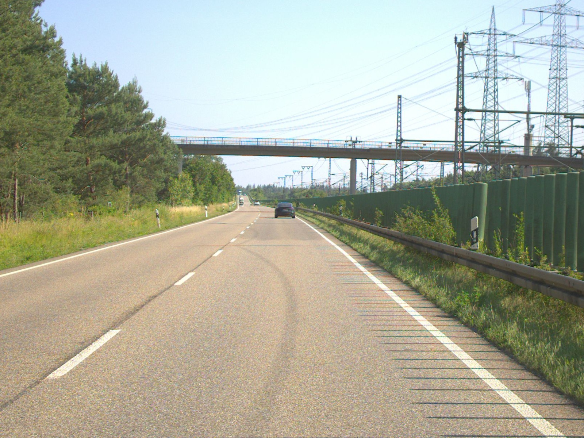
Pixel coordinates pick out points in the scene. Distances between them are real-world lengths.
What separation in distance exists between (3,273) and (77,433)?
18.8 meters

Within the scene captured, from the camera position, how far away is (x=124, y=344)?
13253mm

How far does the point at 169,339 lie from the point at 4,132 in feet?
95.9

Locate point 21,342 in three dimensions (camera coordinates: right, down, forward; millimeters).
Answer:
(-2910, 1317, 13497)

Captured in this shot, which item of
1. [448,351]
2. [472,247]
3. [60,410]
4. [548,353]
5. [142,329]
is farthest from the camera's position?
[472,247]

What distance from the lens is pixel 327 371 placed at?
1137 cm

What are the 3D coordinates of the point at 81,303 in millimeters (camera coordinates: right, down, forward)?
(-3155, 1250, 18767)

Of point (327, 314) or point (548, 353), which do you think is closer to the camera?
point (548, 353)

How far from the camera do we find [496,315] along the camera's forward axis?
1534cm

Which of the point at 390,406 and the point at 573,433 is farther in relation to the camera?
the point at 390,406

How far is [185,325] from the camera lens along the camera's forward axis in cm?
1543

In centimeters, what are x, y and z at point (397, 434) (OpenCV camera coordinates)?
(70, 142, 827)

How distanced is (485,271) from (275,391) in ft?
42.2

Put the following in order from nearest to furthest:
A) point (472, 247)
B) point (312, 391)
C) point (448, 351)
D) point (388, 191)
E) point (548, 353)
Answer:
point (312, 391)
point (548, 353)
point (448, 351)
point (472, 247)
point (388, 191)

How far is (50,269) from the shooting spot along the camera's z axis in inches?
1083

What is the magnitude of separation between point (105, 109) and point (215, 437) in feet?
240

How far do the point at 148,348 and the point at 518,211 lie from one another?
8853 millimetres

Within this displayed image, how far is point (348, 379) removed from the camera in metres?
10.9

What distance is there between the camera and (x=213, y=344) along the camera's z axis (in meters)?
13.5

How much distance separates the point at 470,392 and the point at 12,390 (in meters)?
3.69

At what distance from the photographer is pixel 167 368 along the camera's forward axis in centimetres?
1149

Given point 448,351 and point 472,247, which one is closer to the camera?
point 448,351

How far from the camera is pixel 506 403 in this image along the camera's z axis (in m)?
9.69
